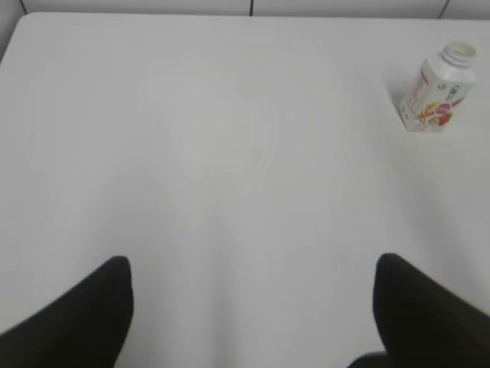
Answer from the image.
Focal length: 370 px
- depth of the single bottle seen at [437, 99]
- 40.9 cm
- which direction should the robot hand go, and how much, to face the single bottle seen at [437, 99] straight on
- 20.1 cm right, 0.4 cm up
